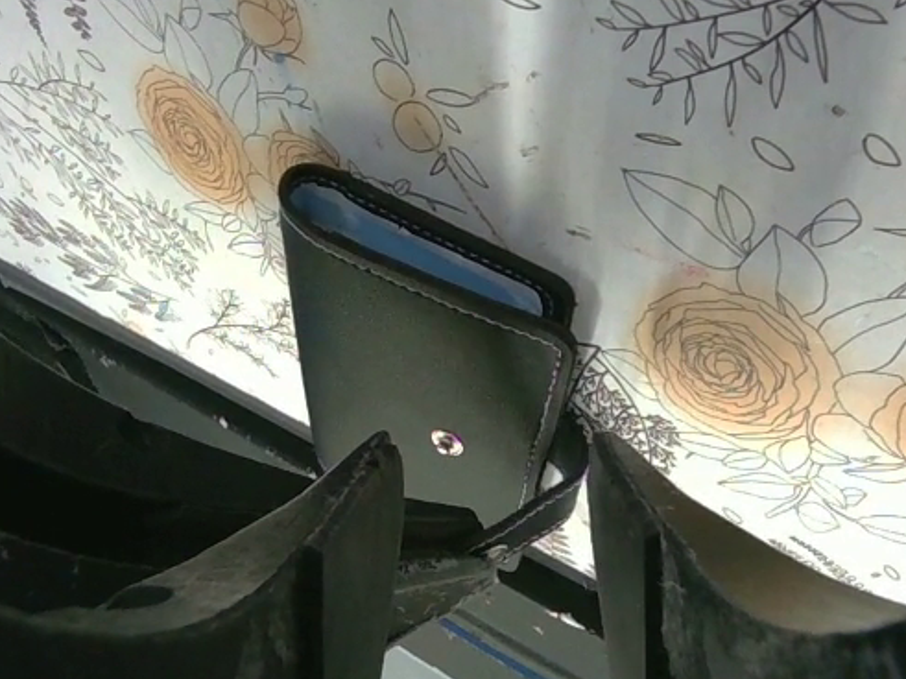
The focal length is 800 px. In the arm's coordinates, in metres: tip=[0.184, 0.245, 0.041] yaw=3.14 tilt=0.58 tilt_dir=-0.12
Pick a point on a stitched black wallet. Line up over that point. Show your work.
Stitched black wallet: pixel (434, 340)
Where the gripper would land: (567, 358)
Error right in the image ~ -0.029 m
Error up in the image ~ -0.005 m (measured in the arm's xy plane; from this camera angle, the point appears above the landing spot)
Image right, in the arm's axes = (cos(yaw), sin(yaw)) = (cos(3.14), sin(3.14)) = (-1.000, 0.002)
Image up, in the arm's axes = (-sin(yaw), cos(yaw)) = (-0.002, -1.000)
Move = error right * image right + error up * image up = -0.029 * (-1.000, 0.002) + (-0.005) * (-0.002, -1.000) = (0.029, 0.005) m
New position = tip + move = (0.184, 0.245) + (0.029, 0.005) = (0.213, 0.250) m
Length of the move = sqrt(0.029**2 + 0.005**2) = 0.029 m
Lined up before moving (within 0.02 m)? 0.029 >= 0.02, so no
